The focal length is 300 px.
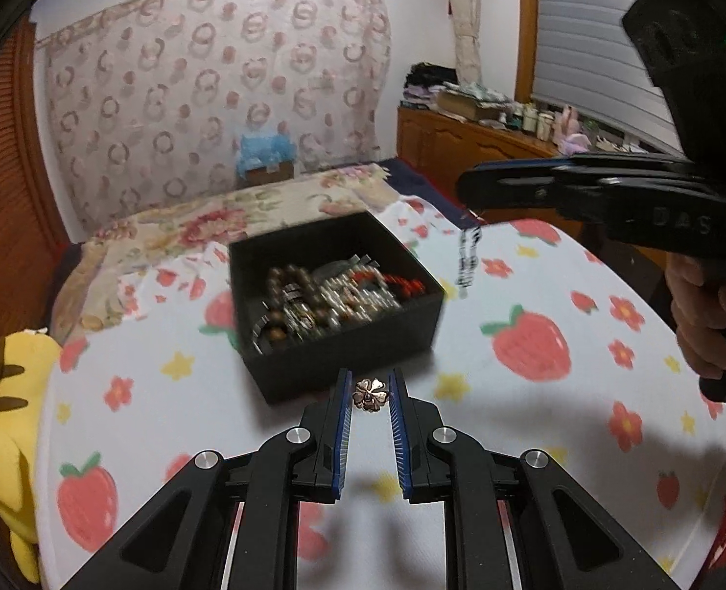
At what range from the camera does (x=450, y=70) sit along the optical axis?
160.3 cm

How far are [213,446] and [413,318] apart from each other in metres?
0.157

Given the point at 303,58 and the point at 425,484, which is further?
the point at 303,58

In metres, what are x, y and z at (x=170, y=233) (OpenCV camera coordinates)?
(-0.726, -0.233, 0.950)

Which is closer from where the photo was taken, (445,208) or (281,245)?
(281,245)

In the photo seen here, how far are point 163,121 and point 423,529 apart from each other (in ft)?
6.828

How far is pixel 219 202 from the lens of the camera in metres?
1.102

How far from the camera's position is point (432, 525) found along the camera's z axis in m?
0.128

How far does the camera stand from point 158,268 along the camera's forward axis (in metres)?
0.735

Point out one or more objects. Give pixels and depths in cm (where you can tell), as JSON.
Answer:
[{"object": "cluttered wooden cabinet", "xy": [470, 136], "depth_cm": 144.3}, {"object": "black open box", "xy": [342, 357], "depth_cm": 18.1}, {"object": "strawberry cloth", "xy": [528, 411], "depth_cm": 17.9}, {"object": "chain", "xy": [468, 259]}, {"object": "rose-gold flower brooch", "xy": [370, 394], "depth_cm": 12.3}]

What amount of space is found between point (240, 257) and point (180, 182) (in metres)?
1.864

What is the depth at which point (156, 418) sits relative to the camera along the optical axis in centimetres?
17.1

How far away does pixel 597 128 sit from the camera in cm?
100.1

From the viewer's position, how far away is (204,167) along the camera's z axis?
1.621 metres

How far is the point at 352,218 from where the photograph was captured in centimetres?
26.7

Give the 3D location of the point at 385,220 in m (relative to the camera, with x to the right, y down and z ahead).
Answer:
(0.066, -0.224, 0.889)

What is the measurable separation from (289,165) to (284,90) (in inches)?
21.04

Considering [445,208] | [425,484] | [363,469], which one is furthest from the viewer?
[445,208]
